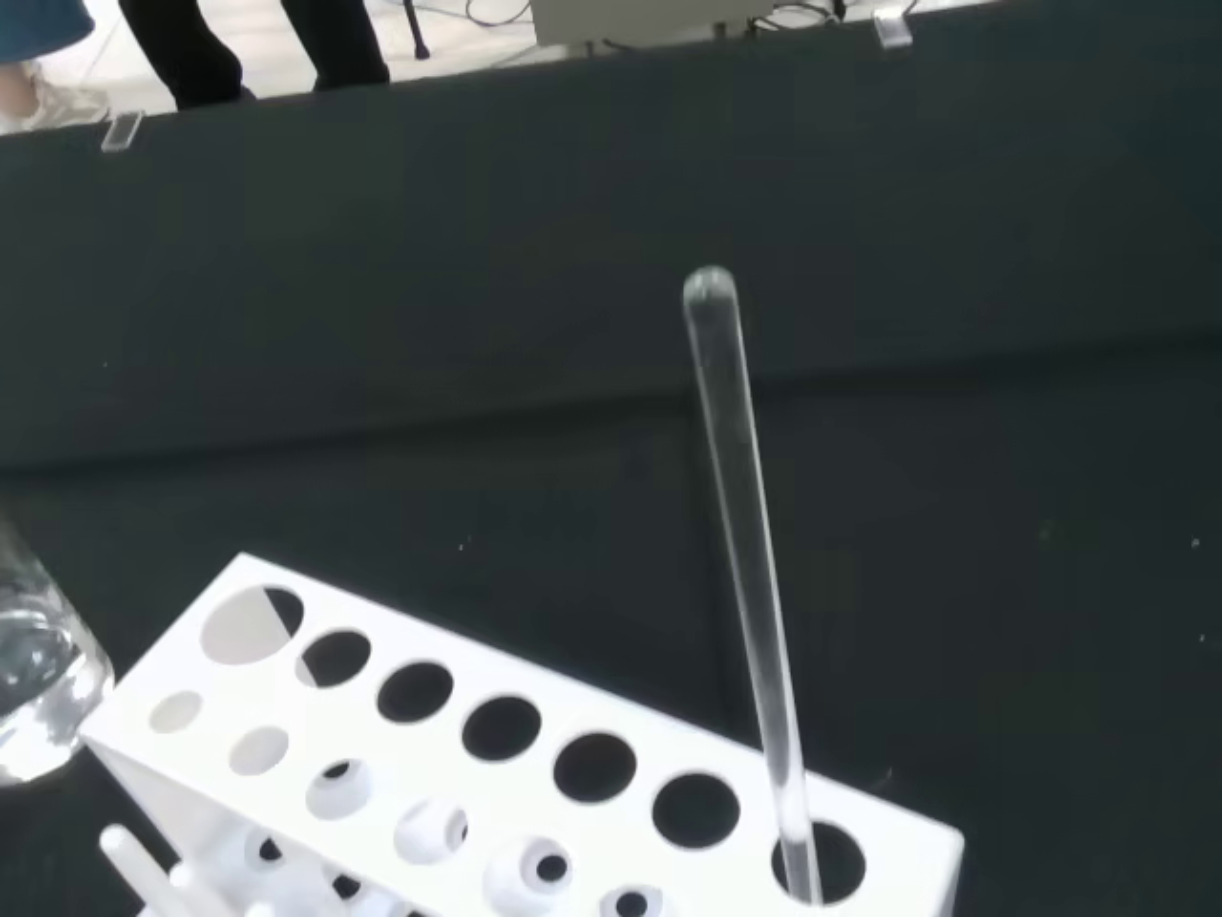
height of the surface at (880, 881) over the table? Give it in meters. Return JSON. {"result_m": 0.091}
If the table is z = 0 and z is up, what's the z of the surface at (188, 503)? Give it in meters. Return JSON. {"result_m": 0.000}
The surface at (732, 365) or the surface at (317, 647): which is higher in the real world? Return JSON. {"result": "surface at (732, 365)"}
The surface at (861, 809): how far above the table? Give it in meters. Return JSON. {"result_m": 0.090}
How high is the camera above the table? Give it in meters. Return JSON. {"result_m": 0.352}
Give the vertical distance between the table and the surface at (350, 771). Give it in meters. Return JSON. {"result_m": 0.083}
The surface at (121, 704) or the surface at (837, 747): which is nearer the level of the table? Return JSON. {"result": "surface at (837, 747)"}
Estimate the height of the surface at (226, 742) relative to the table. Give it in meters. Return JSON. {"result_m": 0.088}
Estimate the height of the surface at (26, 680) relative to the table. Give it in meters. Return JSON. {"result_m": 0.045}
